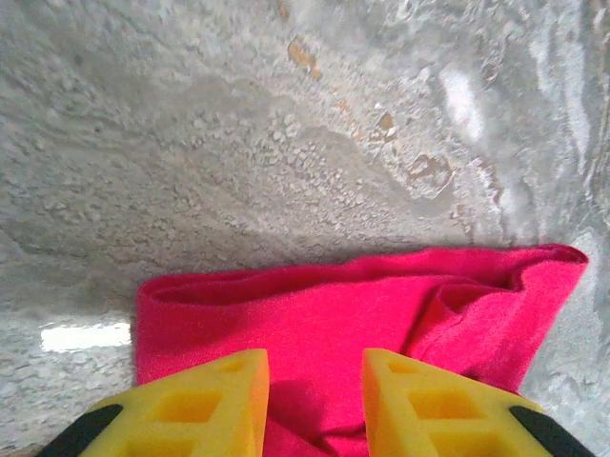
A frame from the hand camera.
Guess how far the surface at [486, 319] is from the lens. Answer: The surface at [486, 319] sits about 158 mm away.
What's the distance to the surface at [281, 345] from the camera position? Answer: 120 mm from the camera.
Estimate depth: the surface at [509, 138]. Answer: 146 mm, roughly.
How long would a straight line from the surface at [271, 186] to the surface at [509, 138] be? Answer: Somewhere around 101 mm.
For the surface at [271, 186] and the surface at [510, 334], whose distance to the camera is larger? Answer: That would be the surface at [510, 334].
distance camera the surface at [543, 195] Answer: About 174 mm.
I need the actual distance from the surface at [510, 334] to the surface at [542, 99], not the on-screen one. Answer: They're about 120 mm apart.
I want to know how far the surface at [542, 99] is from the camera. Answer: Around 146 mm.
